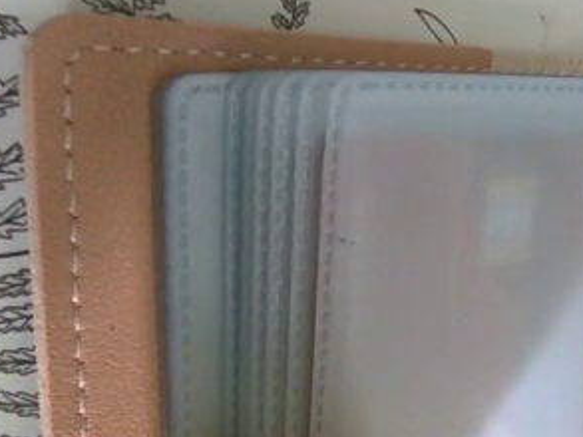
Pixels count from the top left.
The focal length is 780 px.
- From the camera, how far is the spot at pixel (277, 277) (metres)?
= 0.082
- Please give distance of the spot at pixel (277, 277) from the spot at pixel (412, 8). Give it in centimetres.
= 4.2
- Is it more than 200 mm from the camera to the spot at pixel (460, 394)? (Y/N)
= N
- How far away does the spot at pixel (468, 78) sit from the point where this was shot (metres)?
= 0.089
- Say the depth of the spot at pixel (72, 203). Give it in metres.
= 0.080
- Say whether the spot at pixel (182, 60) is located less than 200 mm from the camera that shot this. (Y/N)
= Y
